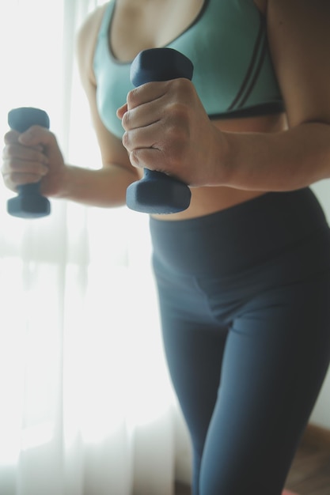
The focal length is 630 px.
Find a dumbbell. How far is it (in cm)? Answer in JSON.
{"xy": [154, 181], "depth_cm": 66.4}
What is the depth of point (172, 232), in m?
0.98
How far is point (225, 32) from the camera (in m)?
0.87
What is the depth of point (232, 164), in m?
0.71
